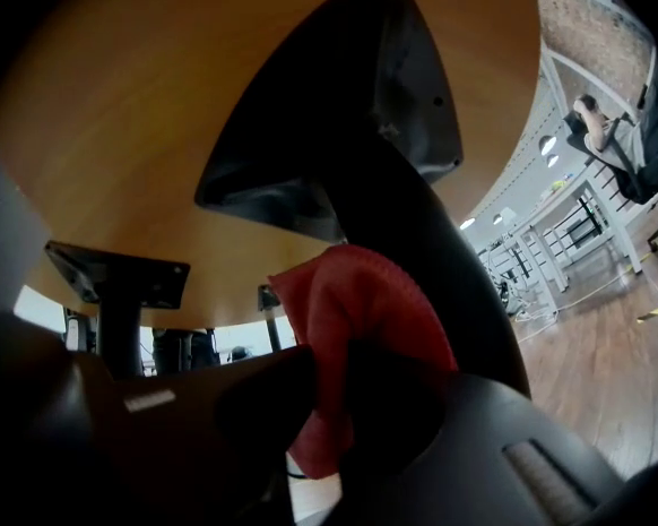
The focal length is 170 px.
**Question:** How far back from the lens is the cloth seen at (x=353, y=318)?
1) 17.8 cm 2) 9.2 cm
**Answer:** 2)

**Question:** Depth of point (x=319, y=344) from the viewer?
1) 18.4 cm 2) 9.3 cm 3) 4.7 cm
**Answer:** 2)

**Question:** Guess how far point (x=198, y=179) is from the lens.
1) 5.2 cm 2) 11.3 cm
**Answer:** 2)

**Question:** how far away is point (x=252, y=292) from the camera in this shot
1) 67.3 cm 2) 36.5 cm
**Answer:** 2)

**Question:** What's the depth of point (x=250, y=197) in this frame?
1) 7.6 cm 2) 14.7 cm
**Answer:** 2)

